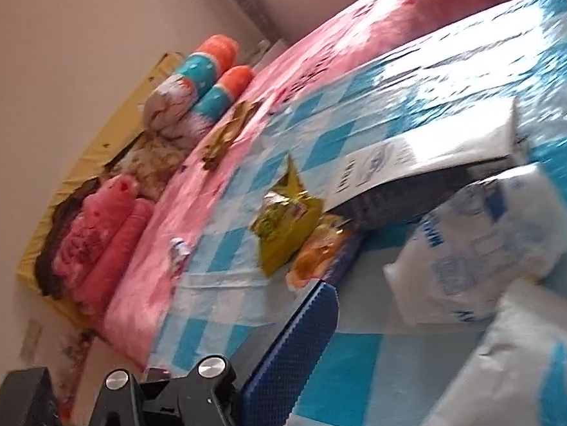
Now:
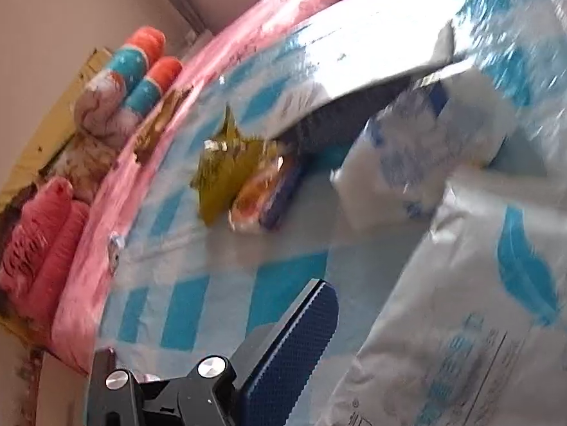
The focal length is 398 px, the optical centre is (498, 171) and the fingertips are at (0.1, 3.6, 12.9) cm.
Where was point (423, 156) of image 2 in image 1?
[479, 263]
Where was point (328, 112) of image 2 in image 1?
[387, 193]
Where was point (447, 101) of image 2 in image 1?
[506, 211]
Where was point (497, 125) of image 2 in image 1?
[555, 240]
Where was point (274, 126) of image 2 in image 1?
[333, 195]
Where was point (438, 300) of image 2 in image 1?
out of view
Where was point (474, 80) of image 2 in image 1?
[536, 186]
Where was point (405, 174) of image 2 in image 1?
[460, 280]
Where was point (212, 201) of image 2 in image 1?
[271, 256]
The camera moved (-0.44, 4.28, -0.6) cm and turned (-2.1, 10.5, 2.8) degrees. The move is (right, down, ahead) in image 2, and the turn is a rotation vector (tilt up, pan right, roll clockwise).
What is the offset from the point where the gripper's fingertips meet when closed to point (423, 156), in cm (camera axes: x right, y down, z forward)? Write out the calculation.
Match in image 1: (479, 263)
Lens distortion: small
Corrected for the turn = (479, 263) rotated by (2.1, -10.5, -2.8) degrees = (409, 252)
Shift in y = 252 - 156 = 96 px
Pixels from centre = 252 - 171 = 81 px
Depth = (focal length * move down - pixels from centre * move ahead) / shift = (398 * 4.28 - 81 * (-0.6)) / 96 = (1703.44 - (-48.6)) / 96 = 1752.04 / 96 = 18.3 cm
Right of the camera = (x - centre x) * depth / focal length = (423 - 498) * 18.3 / 398 = -3.4 cm
Down from the camera = (y - centre y) * depth / focal length = (156 - 171) * 18.3 / 398 = -0.7 cm
From the fingertips = (right, down, depth) - fingertips = (-3.4, -0.7, 18.3) - (0.1, 3.6, 12.9) = (-3.5, -4.3, 5.4) cm
Between the fingers? no
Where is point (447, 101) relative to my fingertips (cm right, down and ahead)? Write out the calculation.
Match in image 1: (506, 211)
Lens distortion: small
Corrected for the turn = (506, 211) rotated by (2.1, -10.5, -2.8) degrees = (434, 198)
Shift in y = 198 - 101 = 97 px
Pixels from centre = 198 - 171 = 27 px
Depth = (focal length * move down - pixels from centre * move ahead) / shift = (398 * 4.28 - 27 * (-0.6)) / 97 = (1703.44 - (-16.2)) / 97 = 1719.64 / 97 = 17.7 cm
Right of the camera = (x - centre x) * depth / focal length = (447 - 498) * 17.7 / 398 = -2.3 cm
Down from the camera = (y - centre y) * depth / focal length = (101 - 171) * 17.7 / 398 = -3.1 cm
From the fingertips = (right, down, depth) - fingertips = (-2.3, -3.1, 17.7) - (0.1, 3.6, 12.9) = (-2.4, -6.7, 4.8) cm
Between the fingers? no
